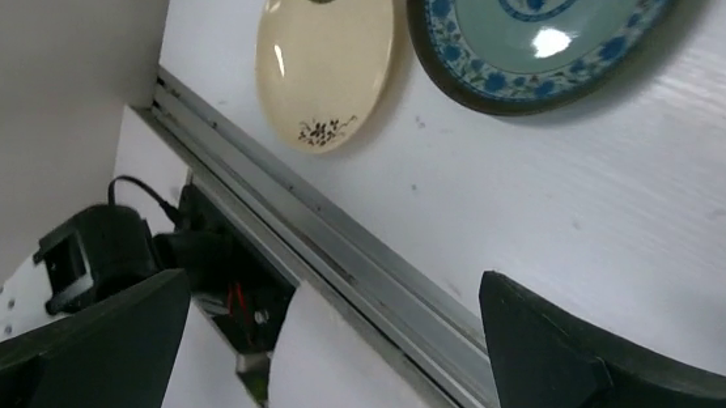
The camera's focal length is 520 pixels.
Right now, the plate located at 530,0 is 198 mm from the gripper tips.
